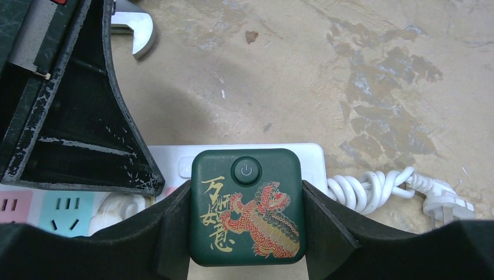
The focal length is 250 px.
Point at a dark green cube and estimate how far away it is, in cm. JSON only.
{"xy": [247, 221], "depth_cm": 11.8}
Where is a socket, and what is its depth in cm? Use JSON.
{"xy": [66, 216], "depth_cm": 17.0}
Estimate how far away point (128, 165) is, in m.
0.16
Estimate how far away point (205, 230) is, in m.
0.12
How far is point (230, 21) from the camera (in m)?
0.27
